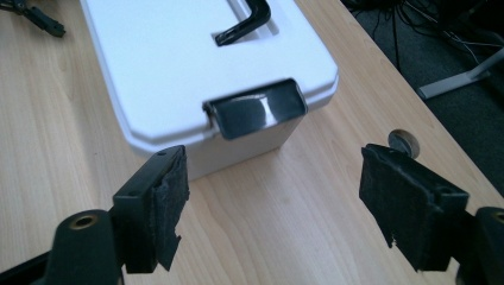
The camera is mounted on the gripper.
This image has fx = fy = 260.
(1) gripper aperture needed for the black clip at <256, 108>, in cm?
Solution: around 3.1 centimeters
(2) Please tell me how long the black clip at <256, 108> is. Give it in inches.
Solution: around 2.7 inches
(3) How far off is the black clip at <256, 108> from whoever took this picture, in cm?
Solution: around 18.7 centimeters
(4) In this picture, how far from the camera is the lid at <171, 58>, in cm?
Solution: around 20.2 centimeters
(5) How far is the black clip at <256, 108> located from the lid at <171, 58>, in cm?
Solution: around 7.9 centimeters
